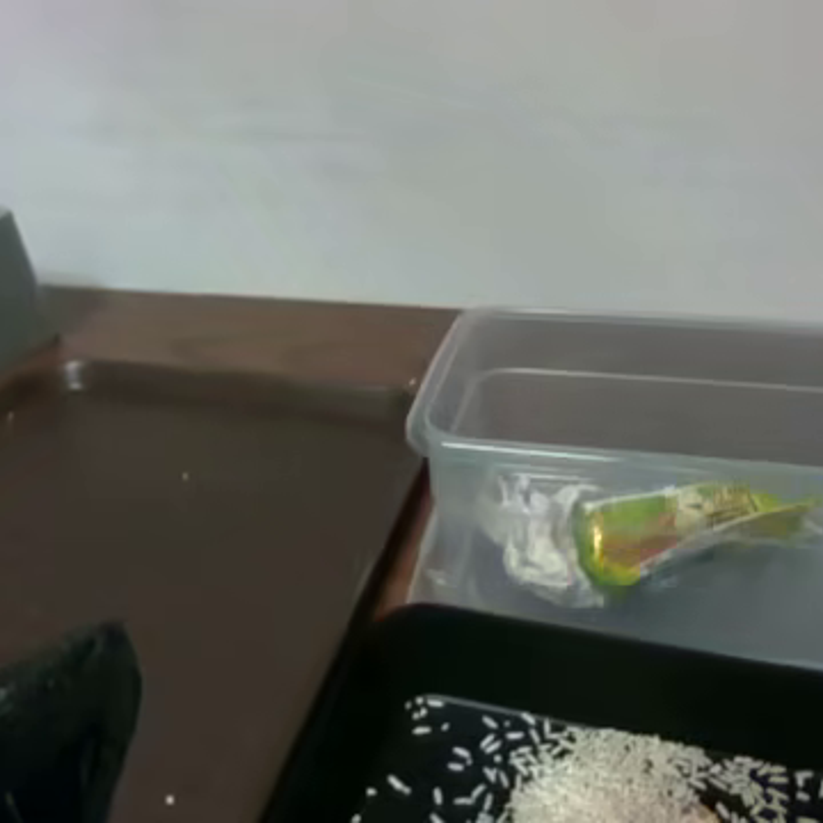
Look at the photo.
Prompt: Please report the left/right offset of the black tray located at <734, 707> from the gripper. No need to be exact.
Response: right: 9 cm

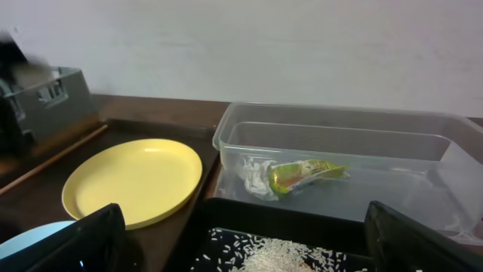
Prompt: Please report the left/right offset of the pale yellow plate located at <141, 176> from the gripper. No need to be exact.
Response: left: 15 cm

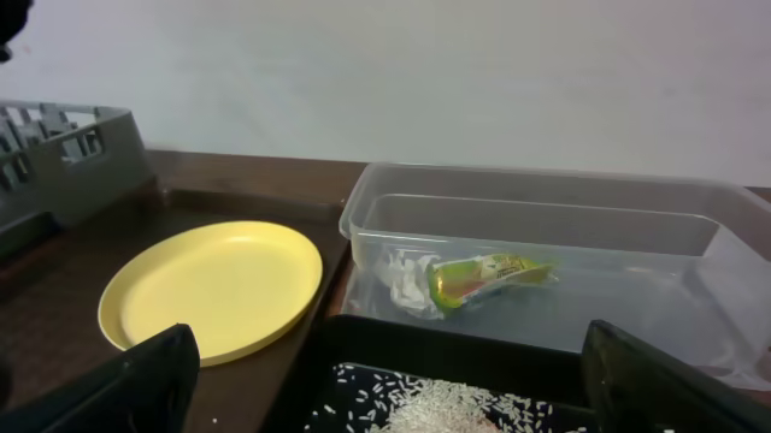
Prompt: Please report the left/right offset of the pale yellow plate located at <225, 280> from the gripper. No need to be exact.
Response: left: 15 cm

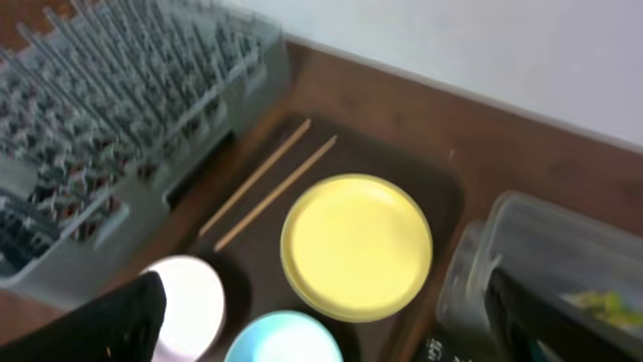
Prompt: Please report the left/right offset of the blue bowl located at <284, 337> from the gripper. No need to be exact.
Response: left: 4 cm

